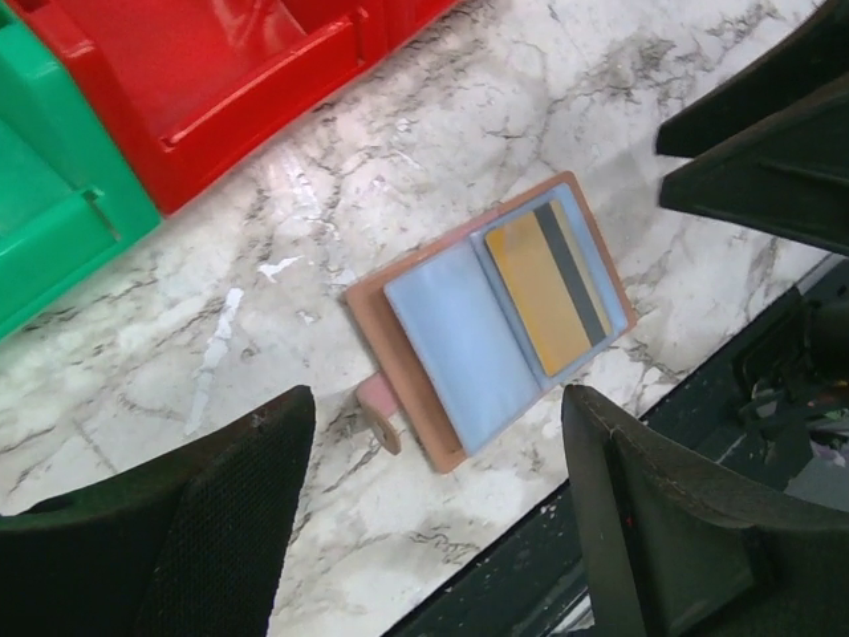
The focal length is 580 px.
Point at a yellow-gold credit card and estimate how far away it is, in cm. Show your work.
Position in the image: (532, 244)
Opposite edges: (520, 217), (582, 353)
Span in the image = sqrt((582 - 520)**2 + (353 - 217)**2) = 149 px
Physical span ~ 8.4 cm
Depth = focal length * physical span / span in the image = 580 * 8.4 / 149 = 32.7 cm
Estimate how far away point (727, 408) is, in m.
0.413
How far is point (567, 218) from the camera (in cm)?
32.7
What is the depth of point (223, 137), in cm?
20.7
